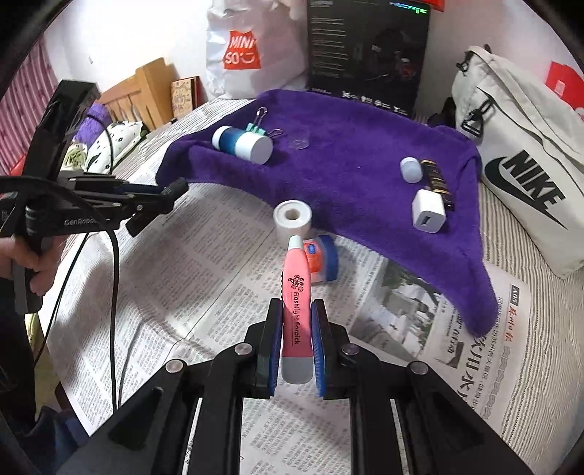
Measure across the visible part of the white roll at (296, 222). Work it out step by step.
True size ≈ 2.7 cm
Endpoints: (275, 226), (311, 220)
Apparent size = √((311 - 275)² + (226 - 220)²) = 36 px
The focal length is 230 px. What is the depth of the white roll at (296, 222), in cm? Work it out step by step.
Depth = focal length × true size / apparent size = 230 × 2.7 / 36 = 17.2 cm
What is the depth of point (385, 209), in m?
0.203
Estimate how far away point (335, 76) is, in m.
0.321
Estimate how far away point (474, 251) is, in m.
0.133
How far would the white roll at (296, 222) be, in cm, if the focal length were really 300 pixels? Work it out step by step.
Depth = focal length × true size / apparent size = 300 × 2.7 / 36 = 22.5 cm
